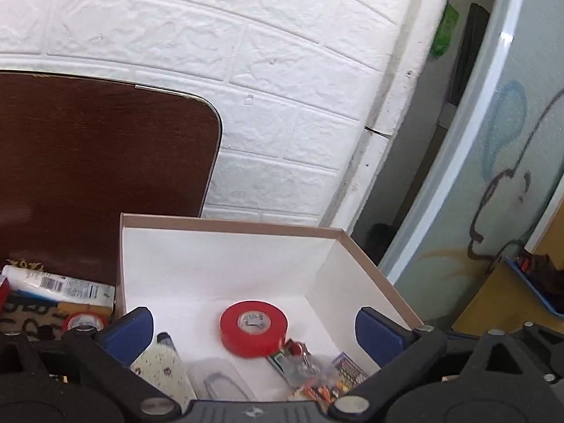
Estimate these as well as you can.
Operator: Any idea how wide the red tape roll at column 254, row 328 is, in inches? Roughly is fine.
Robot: 3
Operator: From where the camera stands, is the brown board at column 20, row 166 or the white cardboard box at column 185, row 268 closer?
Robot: brown board
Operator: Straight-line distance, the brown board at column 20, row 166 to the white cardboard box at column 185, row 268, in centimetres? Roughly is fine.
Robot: 20
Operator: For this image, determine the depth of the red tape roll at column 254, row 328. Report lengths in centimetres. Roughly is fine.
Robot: 34
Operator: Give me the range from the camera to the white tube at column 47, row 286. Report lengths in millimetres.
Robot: 305
